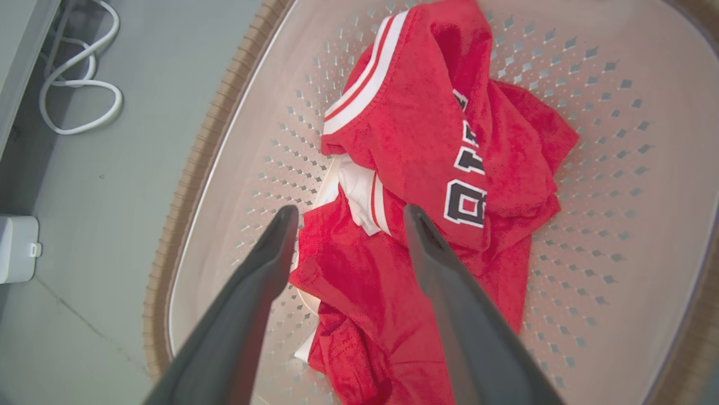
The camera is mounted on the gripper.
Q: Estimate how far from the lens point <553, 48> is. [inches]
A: 6.4
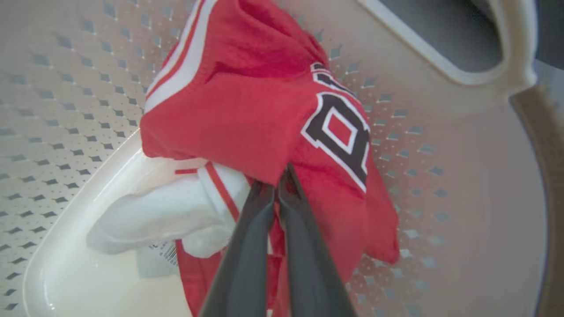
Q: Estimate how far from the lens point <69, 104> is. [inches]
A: 5.0
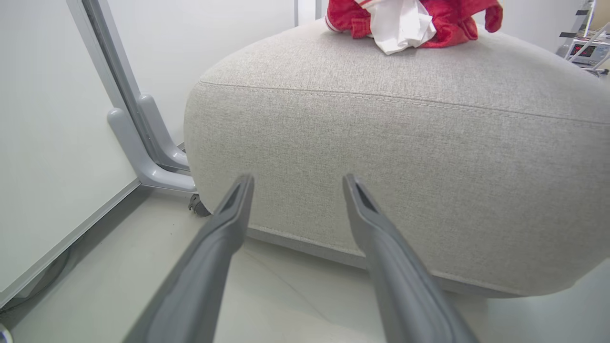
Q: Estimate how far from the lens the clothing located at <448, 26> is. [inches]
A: 10.6
